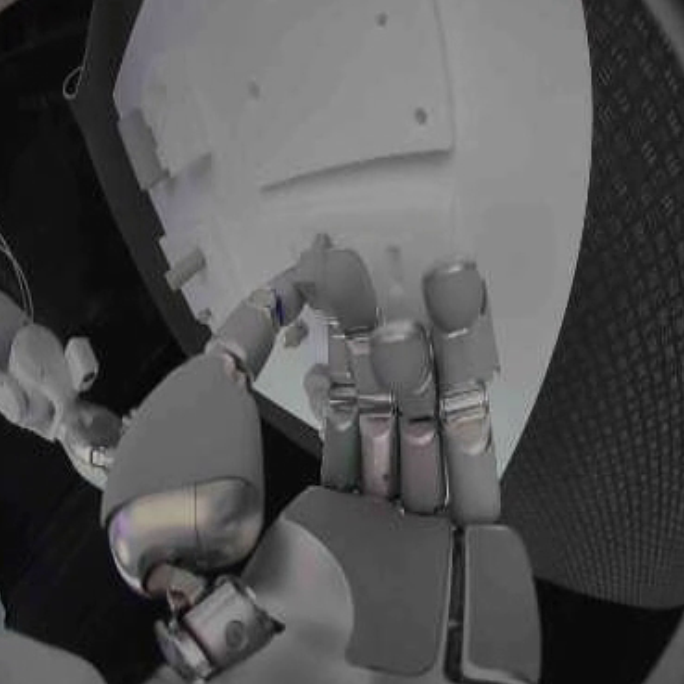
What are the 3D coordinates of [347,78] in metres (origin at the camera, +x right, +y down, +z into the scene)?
(0.004, -0.083, 0.079)

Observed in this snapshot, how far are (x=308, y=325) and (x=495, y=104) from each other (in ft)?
0.519

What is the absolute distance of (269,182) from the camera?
5.05 inches

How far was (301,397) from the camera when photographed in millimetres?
280

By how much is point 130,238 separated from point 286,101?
20.00 inches

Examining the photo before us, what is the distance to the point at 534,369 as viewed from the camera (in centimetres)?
10.9

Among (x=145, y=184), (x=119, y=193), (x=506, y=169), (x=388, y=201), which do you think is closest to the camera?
(x=506, y=169)

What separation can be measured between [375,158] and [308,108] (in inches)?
1.38

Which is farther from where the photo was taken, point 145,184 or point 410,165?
point 145,184

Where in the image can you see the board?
[427,67]

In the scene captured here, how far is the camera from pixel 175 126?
0.119 m

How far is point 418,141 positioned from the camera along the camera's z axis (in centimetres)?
8.2

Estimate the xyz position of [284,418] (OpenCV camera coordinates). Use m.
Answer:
(-0.092, 0.099, 0.395)

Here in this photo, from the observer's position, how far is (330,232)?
12.2cm

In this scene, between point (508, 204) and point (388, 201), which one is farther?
point (388, 201)

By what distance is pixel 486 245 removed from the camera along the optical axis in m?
0.095

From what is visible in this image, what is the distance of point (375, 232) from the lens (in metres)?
0.110

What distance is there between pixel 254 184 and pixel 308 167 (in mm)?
51
